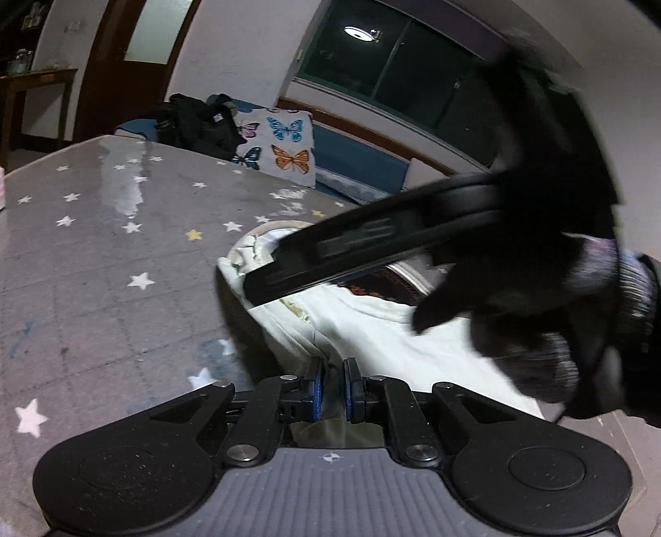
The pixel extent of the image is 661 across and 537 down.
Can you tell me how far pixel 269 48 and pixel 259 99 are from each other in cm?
36.8

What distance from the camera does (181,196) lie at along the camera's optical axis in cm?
38.4

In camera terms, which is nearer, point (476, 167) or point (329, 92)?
point (329, 92)

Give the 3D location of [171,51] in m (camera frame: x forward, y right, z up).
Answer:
(1.381, -1.094, 1.615)

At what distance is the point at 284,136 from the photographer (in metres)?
1.520

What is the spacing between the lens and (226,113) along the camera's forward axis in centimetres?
139.9

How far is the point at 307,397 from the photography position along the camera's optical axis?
0.337ft

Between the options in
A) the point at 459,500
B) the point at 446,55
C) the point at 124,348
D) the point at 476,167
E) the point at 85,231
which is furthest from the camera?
the point at 476,167

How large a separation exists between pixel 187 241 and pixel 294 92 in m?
2.407

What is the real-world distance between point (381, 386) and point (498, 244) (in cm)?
7.3

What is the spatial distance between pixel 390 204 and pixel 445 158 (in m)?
2.854

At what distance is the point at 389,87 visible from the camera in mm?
2257

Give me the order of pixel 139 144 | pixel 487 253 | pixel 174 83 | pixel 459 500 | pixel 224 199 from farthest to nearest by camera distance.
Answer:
pixel 174 83, pixel 139 144, pixel 224 199, pixel 487 253, pixel 459 500

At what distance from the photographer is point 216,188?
450 mm

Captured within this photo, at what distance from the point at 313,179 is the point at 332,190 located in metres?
0.244

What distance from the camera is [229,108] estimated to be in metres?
1.408

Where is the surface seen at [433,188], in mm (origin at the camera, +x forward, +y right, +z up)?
(105, 37, 37)

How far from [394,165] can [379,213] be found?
6.365 feet

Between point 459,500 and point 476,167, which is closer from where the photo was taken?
point 459,500

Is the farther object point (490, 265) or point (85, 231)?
point (85, 231)

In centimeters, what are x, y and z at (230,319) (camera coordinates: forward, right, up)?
(24.5, -8.5, -2.5)

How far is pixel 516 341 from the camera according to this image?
0.124m

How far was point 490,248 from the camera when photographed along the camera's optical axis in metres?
0.114
